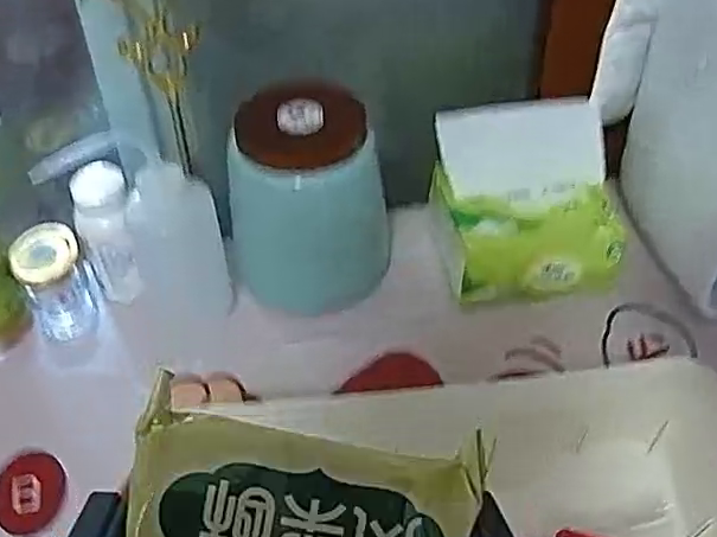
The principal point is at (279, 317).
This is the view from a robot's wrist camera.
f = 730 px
Q: Camera-frame coordinates of the teal canister (x forward, y right, z up), in inches?
A: (17.7, 0.7, 2.9)
